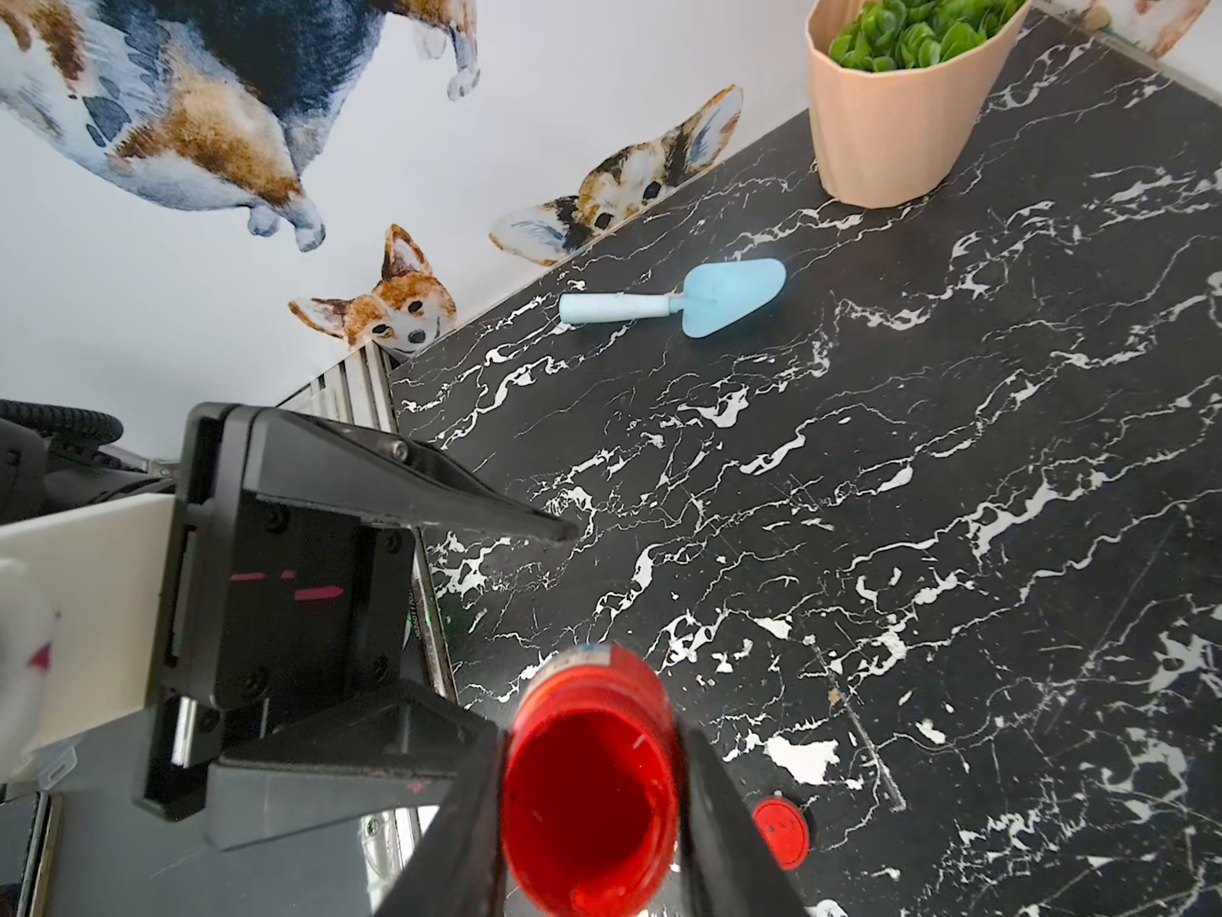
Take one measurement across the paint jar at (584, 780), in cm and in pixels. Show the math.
Real span: about 2.8 cm
Endpoints: (504, 778), (677, 783)
Apparent span = sqrt((677 - 504)^2 + (783 - 778)^2) = 173 px
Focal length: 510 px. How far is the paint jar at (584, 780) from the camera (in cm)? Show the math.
Depth = focal length * real span / apparent span = 510 * 2.8 / 173 = 8.3 cm
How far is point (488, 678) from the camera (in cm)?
40.4
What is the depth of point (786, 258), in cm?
44.9
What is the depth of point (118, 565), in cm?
12.1
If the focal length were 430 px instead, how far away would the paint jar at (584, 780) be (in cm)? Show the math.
Depth = focal length * real span / apparent span = 430 * 2.8 / 173 = 7.0 cm
